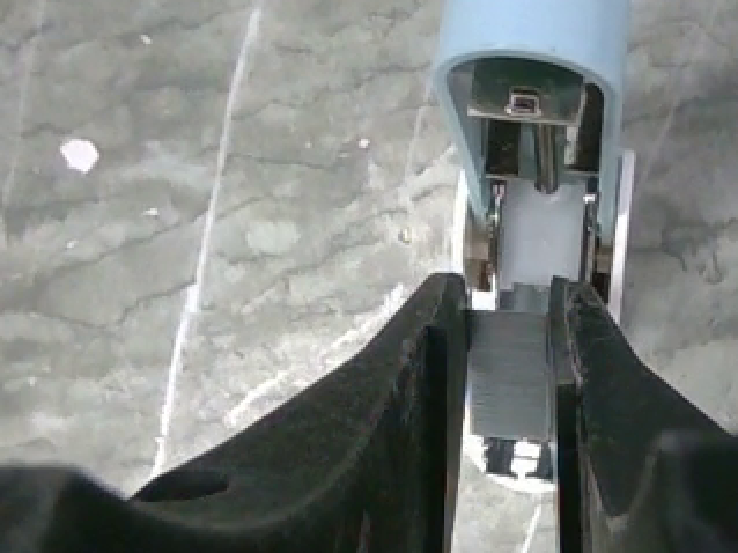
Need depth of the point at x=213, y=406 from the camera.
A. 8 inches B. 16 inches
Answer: A
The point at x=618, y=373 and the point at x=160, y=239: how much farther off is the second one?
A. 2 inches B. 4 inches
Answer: B
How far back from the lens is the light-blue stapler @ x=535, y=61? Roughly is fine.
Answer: 4 inches
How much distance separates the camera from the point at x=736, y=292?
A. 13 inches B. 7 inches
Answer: B
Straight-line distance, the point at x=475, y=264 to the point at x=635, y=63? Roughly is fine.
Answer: 2 inches
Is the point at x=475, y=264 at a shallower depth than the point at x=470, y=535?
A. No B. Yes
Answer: B
